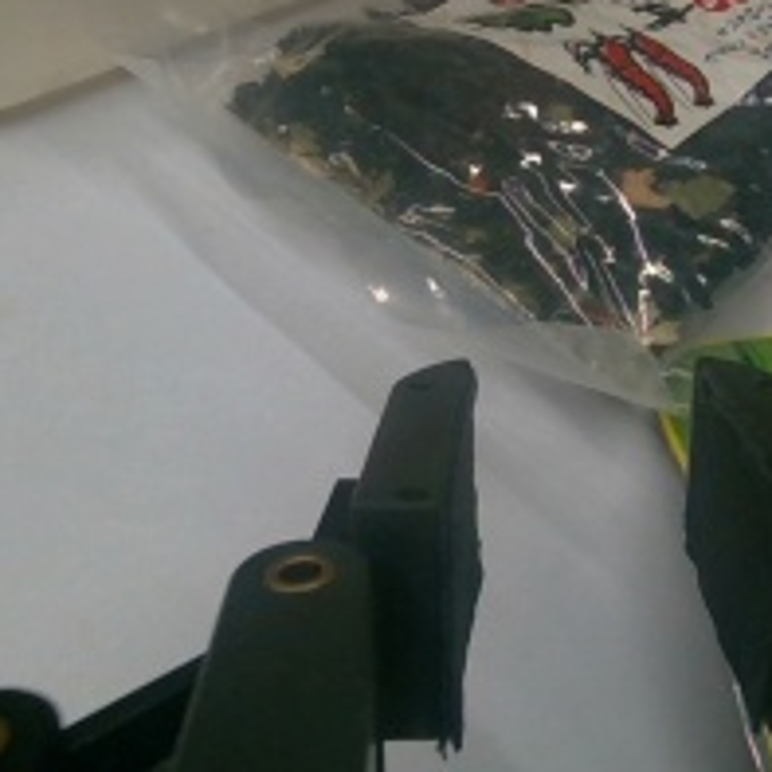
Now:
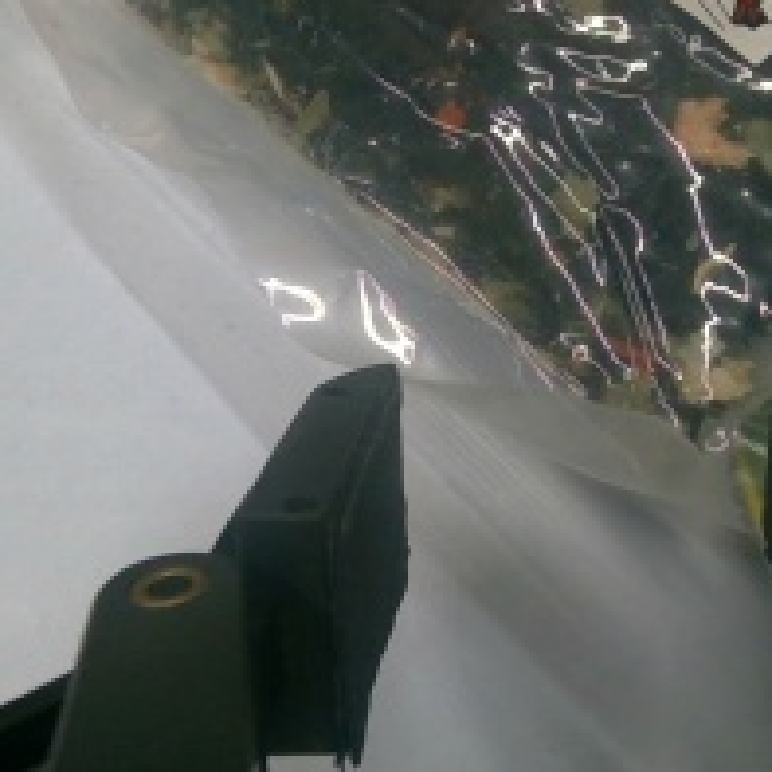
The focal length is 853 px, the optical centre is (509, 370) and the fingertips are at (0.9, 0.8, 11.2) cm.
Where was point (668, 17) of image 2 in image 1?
[613, 121]
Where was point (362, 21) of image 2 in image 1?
[413, 127]
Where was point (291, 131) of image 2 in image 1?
[366, 198]
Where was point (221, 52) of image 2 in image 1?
[313, 150]
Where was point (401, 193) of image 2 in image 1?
[446, 233]
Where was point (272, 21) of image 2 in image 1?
[350, 129]
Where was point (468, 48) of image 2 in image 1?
[486, 142]
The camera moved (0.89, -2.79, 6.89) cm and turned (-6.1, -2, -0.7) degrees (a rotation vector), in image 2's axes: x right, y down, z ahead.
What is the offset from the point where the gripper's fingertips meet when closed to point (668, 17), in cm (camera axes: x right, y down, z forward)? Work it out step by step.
Same point in image 1: (613, 121)
Lens distortion: small
Without the rotation = (613, 121) rotated by (6.1, 2, 0.7) degrees = (652, 19)
Parallax in x = 652 − 668 = -16 px
Pixels from centre = 652 − 509 = 143 px
Depth = (focal length × move right − pixels from centre × move ahead) ÷ parallax = (853 × 0.89 − 143 × 6.89) ÷ (-16) = (759.17 − 985.27) ÷ (-16) = -226.1 ÷ (-16) = 14.1 cm
Right of the camera = (x − centre x) × depth ÷ focal length = (668 − 509) × 14.1 ÷ 853 = 2.6 cm
Down from the camera = (y − centre y) × depth ÷ focal length = (17 − 370) × 14.1 ÷ 853 = -5.8 cm
From the fingertips = (right, down, depth) − fingertips = (2.6, -5.8, 14.1) − (0.9, 0.8, 11.2) = (1.7, -6.6, 2.9) cm
Between the fingers? no
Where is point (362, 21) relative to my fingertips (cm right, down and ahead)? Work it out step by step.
Same point in image 1: (413, 127)
Lens distortion: small
Without the rotation = (413, 127) rotated by (6.1, 2, 0.7) degrees = (444, 25)
Parallax in x = 444 − 362 = 82 px
Pixels from centre = 444 − 509 = -65 px
Depth = (focal length × move right − pixels from centre × move ahead) ÷ parallax = (853 × 0.89 − (-65) × 6.89) ÷ 82 = (759.17 − (-447.85)) ÷ 82 = 1207.02 ÷ 82 = 14.7 cm
Right of the camera = (x − centre x) × depth ÷ focal length = (362 − 509) × 14.7 ÷ 853 = -2.5 cm
Down from the camera = (y − centre y) × depth ÷ focal length = (21 − 370) × 14.7 ÷ 853 = -6.0 cm
From the fingertips = (right, down, depth) − fingertips = (-2.5, -6.0, 14.7) − (0.9, 0.8, 11.2) = (-3.4, -6.8, 3.5) cm
Between the fingers? no
